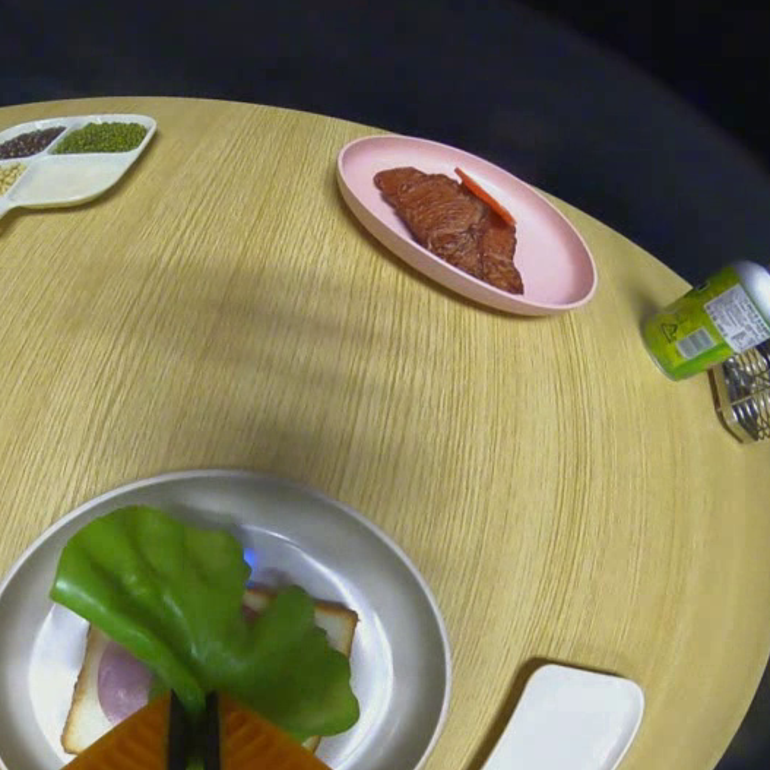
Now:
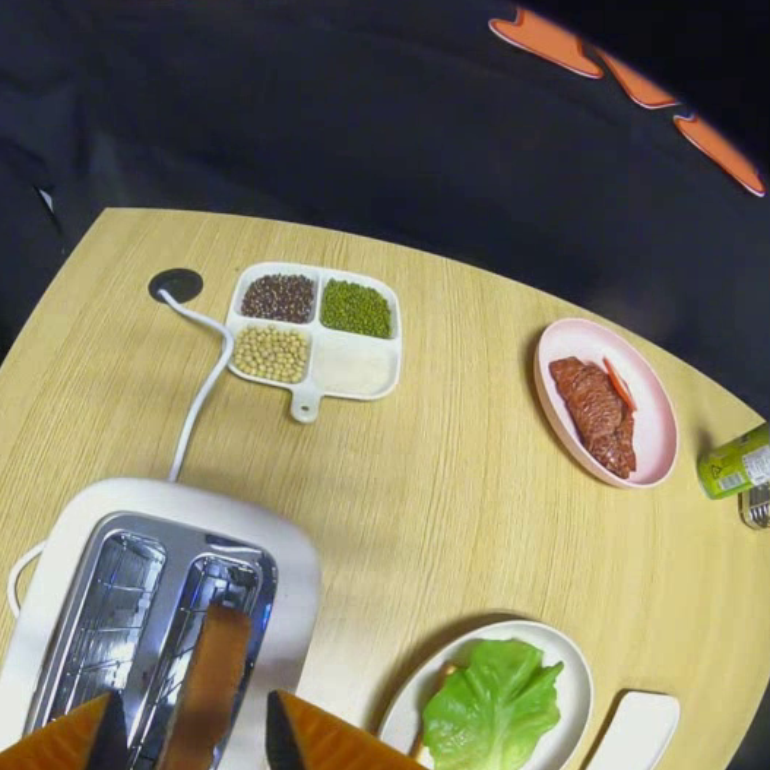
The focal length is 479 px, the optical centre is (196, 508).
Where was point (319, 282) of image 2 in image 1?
[73, 127]
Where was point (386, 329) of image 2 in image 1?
[127, 146]
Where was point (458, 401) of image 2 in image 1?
[212, 202]
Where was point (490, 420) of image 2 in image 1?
[258, 218]
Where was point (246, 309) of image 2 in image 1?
out of view
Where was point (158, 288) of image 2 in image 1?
out of view
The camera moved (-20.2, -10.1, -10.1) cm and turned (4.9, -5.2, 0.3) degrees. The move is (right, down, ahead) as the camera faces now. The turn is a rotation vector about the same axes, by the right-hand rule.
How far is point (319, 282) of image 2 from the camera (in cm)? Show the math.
Same point in image 1: (73, 127)
Lens distortion: too large to triangulate
Estimated depth: about 40.8 cm
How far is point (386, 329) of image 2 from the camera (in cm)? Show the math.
Same point in image 1: (127, 146)
Lens distortion: too large to triangulate
Estimated depth: about 38.8 cm
